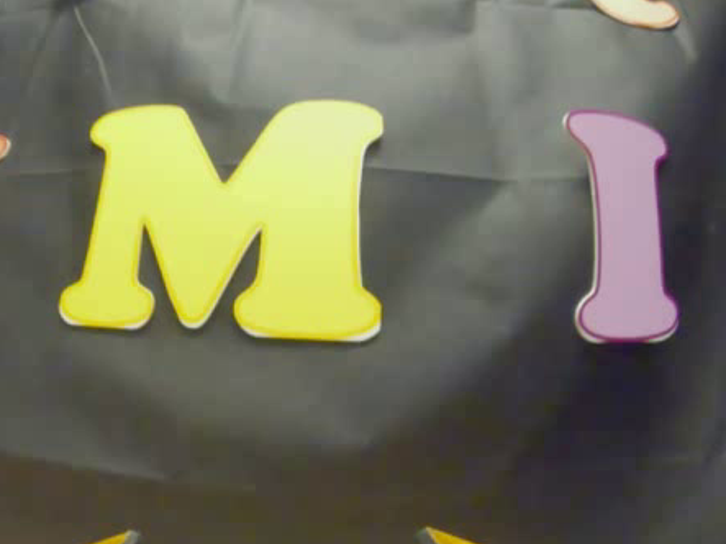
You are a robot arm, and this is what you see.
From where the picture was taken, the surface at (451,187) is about 22.8 inches away.
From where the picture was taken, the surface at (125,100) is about 24.3 inches away.
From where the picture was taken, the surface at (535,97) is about 24.8 inches away.
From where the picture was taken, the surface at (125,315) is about 20.1 inches away.
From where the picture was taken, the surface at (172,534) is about 17.4 inches away.
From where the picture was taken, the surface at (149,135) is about 23.5 inches away.
